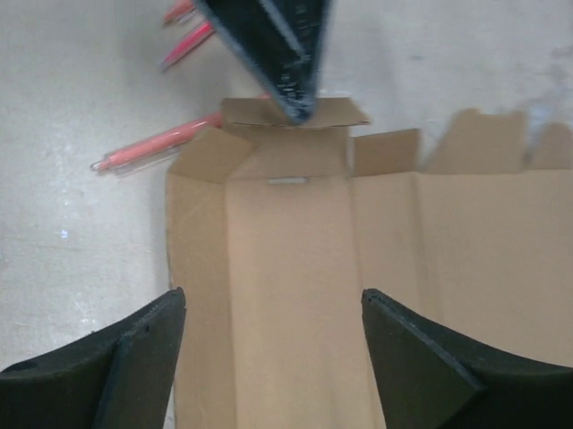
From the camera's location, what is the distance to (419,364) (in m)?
0.09

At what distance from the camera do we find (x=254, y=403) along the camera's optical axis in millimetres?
247

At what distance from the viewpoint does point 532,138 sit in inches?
12.28

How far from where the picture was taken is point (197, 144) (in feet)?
0.75

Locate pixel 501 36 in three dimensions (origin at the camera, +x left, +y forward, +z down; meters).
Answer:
(-0.180, 0.328, -0.150)

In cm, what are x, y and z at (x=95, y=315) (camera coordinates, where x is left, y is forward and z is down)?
(12.3, 24.5, 6.5)

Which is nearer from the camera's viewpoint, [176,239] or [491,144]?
[176,239]

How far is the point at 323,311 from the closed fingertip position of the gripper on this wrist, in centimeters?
12.6

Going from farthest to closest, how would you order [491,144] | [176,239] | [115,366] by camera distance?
[491,144] > [176,239] > [115,366]

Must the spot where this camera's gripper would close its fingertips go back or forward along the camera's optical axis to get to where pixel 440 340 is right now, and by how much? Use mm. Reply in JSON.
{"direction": "back", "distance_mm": 56}

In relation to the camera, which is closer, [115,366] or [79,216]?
[115,366]

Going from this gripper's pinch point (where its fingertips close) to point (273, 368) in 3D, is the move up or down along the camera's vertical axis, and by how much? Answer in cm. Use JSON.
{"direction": "down", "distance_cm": 6.3}

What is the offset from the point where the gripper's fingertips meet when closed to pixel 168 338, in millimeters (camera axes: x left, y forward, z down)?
(33, -22, 2)

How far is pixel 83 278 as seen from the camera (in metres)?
0.25

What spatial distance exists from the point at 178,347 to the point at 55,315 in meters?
0.15

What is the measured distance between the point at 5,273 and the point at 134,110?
0.451 ft

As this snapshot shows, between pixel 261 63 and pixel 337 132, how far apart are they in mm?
117

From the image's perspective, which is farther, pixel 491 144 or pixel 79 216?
pixel 491 144

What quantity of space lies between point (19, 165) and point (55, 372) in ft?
0.80

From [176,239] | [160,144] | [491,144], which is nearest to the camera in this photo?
[176,239]

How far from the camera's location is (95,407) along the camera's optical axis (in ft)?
0.24

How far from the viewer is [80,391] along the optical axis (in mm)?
69

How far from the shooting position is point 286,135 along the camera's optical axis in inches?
11.23

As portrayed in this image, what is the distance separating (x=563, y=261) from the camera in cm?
29.5

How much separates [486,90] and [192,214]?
25.2cm

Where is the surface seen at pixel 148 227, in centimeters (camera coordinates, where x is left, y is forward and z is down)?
(9.4, 26.0, 0.9)

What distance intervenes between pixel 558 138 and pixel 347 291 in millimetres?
215
